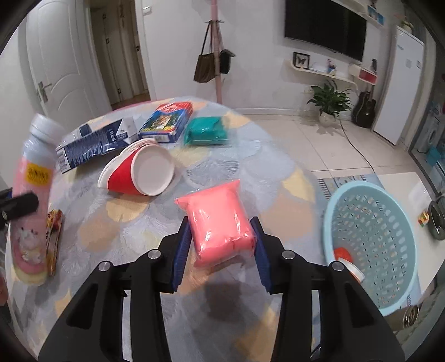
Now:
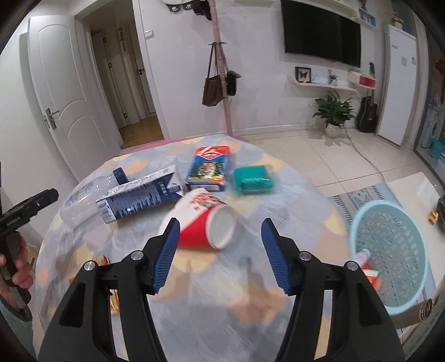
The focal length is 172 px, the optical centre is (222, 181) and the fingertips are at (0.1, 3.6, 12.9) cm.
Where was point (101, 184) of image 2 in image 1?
[67, 138]
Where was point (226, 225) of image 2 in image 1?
[160, 171]
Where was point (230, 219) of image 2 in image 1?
[166, 165]
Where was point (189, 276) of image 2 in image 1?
[118, 224]
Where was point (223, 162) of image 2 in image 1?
[179, 115]
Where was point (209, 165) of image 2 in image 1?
[165, 117]
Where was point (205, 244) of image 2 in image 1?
[133, 189]
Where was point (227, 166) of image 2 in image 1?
[182, 119]
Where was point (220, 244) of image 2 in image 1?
[151, 191]
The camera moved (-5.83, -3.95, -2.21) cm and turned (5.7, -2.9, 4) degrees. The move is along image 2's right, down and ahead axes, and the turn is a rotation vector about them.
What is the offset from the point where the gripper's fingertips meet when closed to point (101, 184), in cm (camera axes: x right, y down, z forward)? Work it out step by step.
In image 1: (67, 138)
Lens distortion: too large to triangulate
Depth ≈ 24.0 cm
Right of the camera ≈ -20.7 cm
Down from the camera ≈ 0.5 cm
Offset = (right, down, depth) - fingertips = (-20.7, 0.5, 24.0) - (0.1, 3.6, 12.9) = (-20.8, -3.1, 11.1) cm
Would the fingertips close on that exact spot? no
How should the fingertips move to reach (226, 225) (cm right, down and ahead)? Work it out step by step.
In image 1: (160, 171)
Lens distortion: small
Without the rotation = (160, 171) rotated by (-5.7, 2.9, -4) degrees = (170, 192)
Disparity in x = 170 - 226 = -56 px
Pixels from centre = 170 - 222 = -52 px
Depth = (focal length * move right - pixels from centre * move ahead) / disparity = (172 * (-5.83) - (-52) * (-2.21)) / (-56) = (-1002.76 - 114.92) / (-56) = -1117.68 / (-56) = 20.0 cm
Right of the camera ≈ 0.5 cm
Down from the camera ≈ 5.3 cm
Offset = (right, down, depth) - fingertips = (0.5, 5.3, 20.0) - (0.1, 3.6, 12.9) = (0.4, 1.7, 7.1) cm
Would the fingertips close on that exact spot? no
